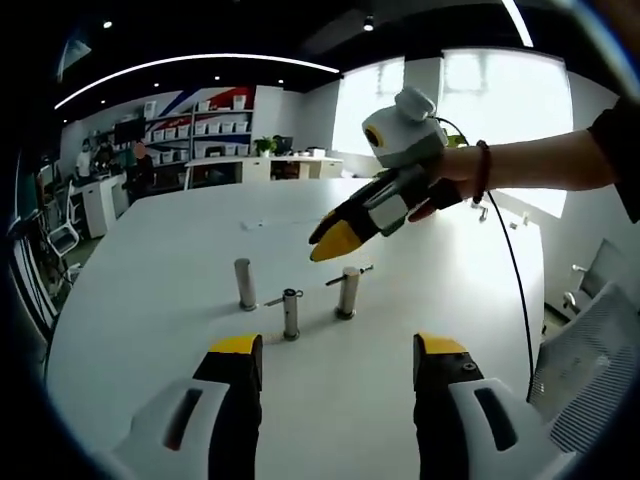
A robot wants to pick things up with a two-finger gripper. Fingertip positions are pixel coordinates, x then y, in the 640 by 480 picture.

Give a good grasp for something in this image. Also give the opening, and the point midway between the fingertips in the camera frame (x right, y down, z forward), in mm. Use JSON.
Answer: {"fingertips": [[228, 286], [262, 281]], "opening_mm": 42, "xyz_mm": [-104, 48, 234]}

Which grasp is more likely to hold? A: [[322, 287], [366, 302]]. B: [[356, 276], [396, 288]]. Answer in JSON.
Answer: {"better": "A", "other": "misses"}

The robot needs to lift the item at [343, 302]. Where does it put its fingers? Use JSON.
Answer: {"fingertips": [[317, 285], [373, 297]]}

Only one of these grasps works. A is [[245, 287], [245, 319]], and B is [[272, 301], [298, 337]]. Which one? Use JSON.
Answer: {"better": "B", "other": "misses"}

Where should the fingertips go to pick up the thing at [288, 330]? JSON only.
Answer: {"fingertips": [[259, 319], [304, 312]]}

